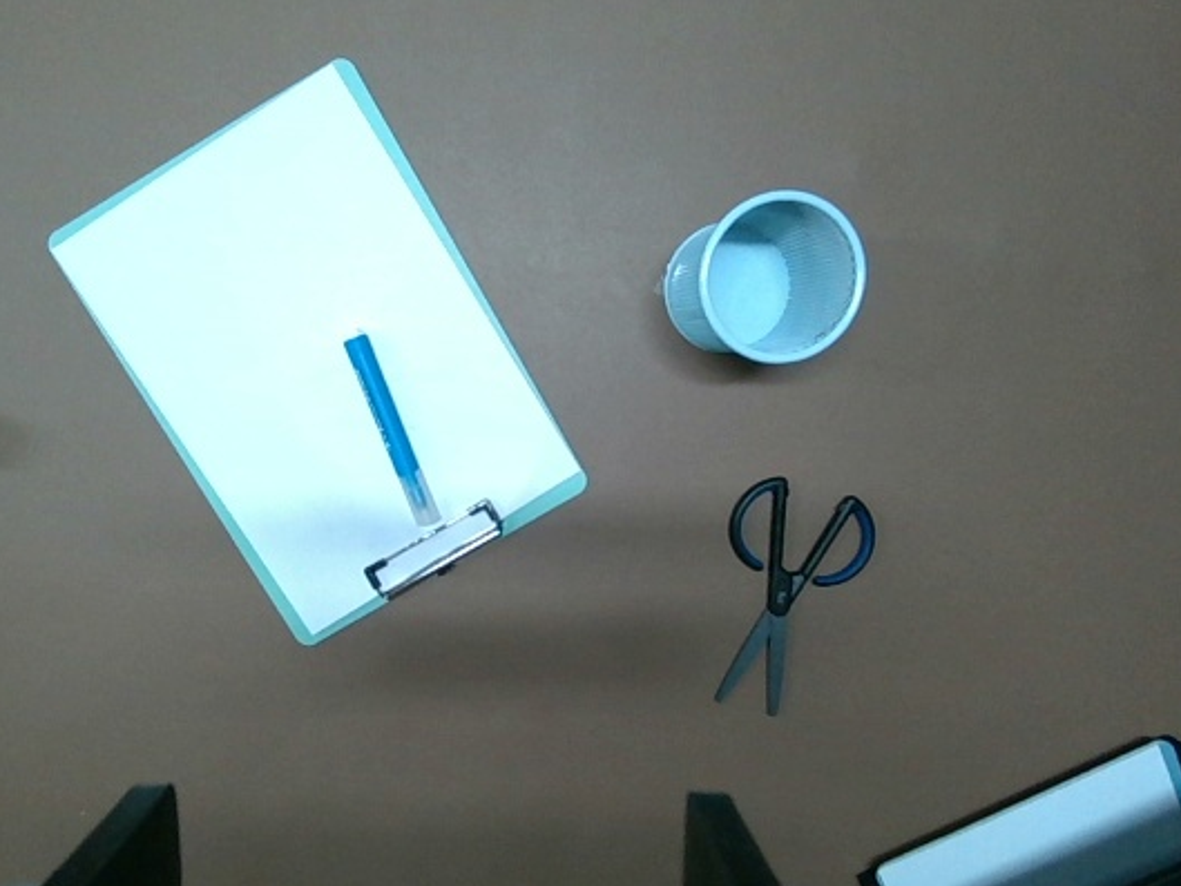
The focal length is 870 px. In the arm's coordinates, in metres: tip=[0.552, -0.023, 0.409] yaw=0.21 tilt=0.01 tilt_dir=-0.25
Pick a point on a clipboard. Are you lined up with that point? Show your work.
Clipboard: at (313, 340)
Where the gripper would land: (466, 515)
Offset right in the picture ≈ -0.095 m
Offset up in the picture ≈ 0.113 m
Picture right, in the arm's axes = (cos(yaw), sin(yaw)) = (cos(0.21), sin(0.21)) = (0.978, 0.208)
Picture up, in the arm's axes = (-sin(yaw), cos(yaw)) = (-0.208, 0.978)
Move = offset right * picture right + offset up * picture up = -0.095 * (0.978, 0.208) + 0.113 * (-0.208, 0.978) = (-0.116, 0.091) m
Goal = tip + move = (0.552, -0.023) + (-0.116, 0.091) = (0.436, 0.068) m
Distance to move = sqrt((-0.116)^2 + 0.091^2) = 0.147 m
Lined up (within 0.02 m)? 0.147 >= 0.02, so no
